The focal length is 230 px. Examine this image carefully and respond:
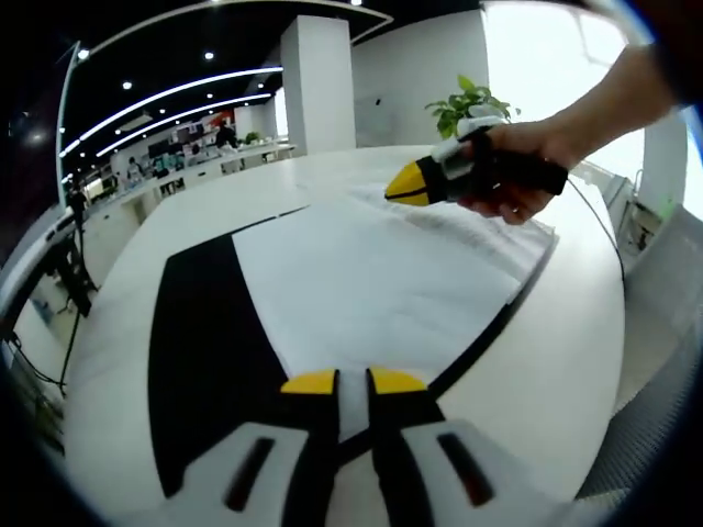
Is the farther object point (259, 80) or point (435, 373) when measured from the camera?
point (259, 80)

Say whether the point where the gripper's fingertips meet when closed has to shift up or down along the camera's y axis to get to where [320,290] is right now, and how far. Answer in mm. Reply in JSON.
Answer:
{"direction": "up", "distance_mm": 36}

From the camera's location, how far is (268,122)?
5.595 metres

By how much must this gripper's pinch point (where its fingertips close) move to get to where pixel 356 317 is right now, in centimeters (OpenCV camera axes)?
(-0.2, -2.1, 4.2)

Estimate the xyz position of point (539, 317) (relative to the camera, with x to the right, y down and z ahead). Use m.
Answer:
(0.151, 0.045, 0.139)

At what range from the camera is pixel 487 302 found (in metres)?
0.152

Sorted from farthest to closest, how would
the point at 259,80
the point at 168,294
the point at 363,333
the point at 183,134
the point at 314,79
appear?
the point at 259,80 > the point at 183,134 > the point at 314,79 > the point at 168,294 > the point at 363,333

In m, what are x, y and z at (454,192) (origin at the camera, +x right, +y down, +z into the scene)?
(0.107, -0.075, 0.222)

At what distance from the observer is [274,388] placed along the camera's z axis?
0.115m

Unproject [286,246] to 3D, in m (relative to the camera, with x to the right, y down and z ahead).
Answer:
(-0.076, -0.018, 0.251)

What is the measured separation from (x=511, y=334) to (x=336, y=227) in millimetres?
217

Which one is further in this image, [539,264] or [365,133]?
[365,133]

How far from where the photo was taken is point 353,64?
295.8 cm

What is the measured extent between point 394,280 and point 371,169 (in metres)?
0.489

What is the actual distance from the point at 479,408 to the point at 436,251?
14.8 cm

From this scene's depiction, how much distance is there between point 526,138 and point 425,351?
22.1 centimetres

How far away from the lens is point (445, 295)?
0.164 m

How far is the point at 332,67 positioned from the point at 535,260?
316.7 cm

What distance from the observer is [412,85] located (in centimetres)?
236.7

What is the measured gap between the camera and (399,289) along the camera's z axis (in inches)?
6.92

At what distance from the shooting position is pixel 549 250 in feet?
0.716

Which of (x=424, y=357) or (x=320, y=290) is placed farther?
(x=320, y=290)

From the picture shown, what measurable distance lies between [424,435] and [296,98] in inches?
123.95

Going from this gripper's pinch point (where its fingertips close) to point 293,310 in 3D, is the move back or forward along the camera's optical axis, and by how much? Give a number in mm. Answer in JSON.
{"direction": "forward", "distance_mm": 52}

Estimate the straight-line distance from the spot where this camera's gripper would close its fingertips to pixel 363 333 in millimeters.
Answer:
33

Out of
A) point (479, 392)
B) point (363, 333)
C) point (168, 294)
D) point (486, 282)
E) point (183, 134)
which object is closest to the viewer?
point (479, 392)

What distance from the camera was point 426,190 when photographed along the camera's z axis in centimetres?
23.0
